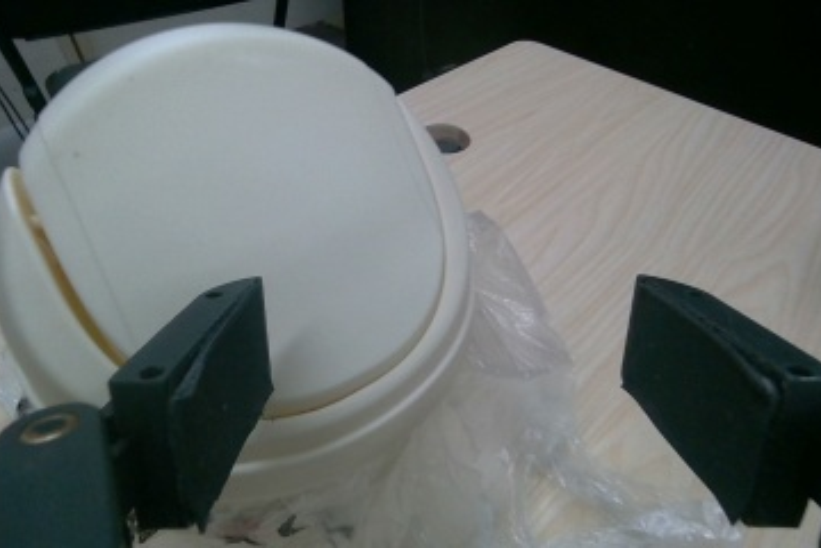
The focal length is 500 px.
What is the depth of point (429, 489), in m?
0.17
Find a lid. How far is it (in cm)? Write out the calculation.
Location: (236, 206)
Opposite edges: (80, 299), (409, 134)
Size in pixels = sqrt((409 - 80)^2 + (299 - 134)^2) = 368 px
Actual size: about 9.2 cm
Distance from the camera = focal length * actual size / size in pixels = 500 * 9.2 / 368 = 12.5 cm
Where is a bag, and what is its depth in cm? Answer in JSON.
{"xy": [507, 446], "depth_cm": 22.8}
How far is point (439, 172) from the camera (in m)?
0.15
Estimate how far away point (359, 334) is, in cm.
12.0
